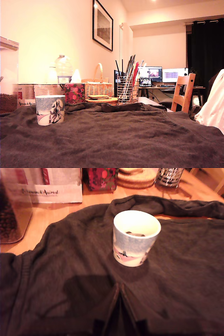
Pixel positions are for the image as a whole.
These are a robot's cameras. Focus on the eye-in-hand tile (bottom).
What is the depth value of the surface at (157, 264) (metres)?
0.315 metres
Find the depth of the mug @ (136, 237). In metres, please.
0.247 metres
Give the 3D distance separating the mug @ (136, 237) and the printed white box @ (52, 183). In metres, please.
0.290 metres
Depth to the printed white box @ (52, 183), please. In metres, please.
0.404 metres
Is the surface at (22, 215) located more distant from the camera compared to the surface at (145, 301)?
yes
